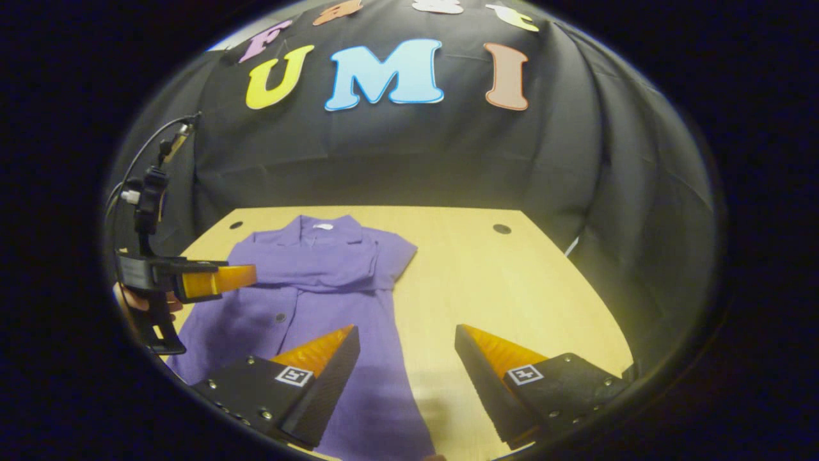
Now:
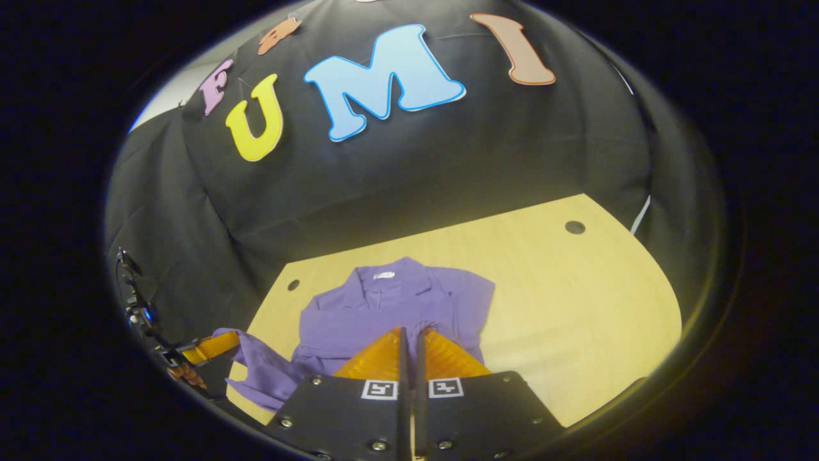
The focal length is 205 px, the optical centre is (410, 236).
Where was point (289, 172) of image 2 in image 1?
[278, 125]
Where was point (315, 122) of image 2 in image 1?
[320, 91]
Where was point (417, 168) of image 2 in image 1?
[382, 148]
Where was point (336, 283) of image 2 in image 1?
[277, 227]
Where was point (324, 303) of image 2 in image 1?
[260, 239]
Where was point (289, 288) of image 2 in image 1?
[231, 227]
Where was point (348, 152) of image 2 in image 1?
[333, 121]
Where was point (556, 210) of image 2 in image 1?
[489, 214]
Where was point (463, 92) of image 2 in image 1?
[440, 99]
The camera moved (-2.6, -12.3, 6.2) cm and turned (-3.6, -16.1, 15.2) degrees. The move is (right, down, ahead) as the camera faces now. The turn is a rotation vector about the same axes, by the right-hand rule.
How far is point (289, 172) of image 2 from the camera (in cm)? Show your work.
In image 1: (278, 125)
Lens distortion: too large to triangulate
Estimated depth ≈ 52.4 cm
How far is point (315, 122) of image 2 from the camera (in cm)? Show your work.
In image 1: (320, 91)
Lens distortion: too large to triangulate
Estimated depth ≈ 42.7 cm
